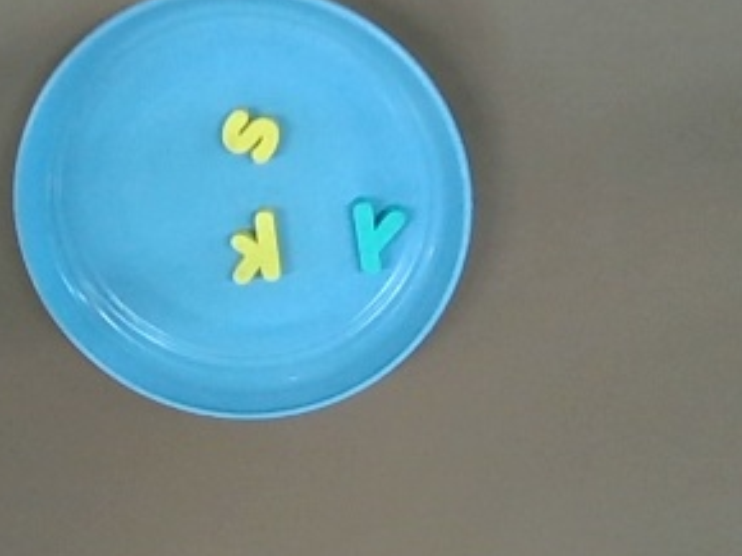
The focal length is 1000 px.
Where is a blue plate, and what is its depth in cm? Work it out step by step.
Location: (244, 190)
Edges: (16, 199), (469, 199)
Span in pixels = 469 - 16 = 453 px
Real span ≈ 19.7 cm
Depth = focal length · real span / span in pixels = 1000 · 19.7 / 453 = 43.5 cm
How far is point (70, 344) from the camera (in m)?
0.48
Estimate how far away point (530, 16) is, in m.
0.42
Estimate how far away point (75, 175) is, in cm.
44.3
